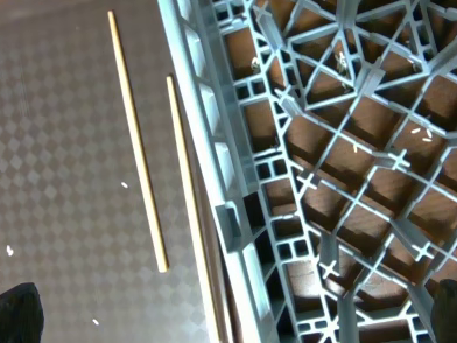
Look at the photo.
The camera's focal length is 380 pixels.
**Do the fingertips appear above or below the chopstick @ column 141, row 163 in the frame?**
below

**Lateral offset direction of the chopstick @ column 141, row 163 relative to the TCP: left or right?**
left

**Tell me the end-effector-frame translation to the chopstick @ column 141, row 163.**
left 9.1 centimeters / down 6.1 centimeters / forward 24.3 centimeters

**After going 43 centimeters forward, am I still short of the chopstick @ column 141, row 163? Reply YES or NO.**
NO

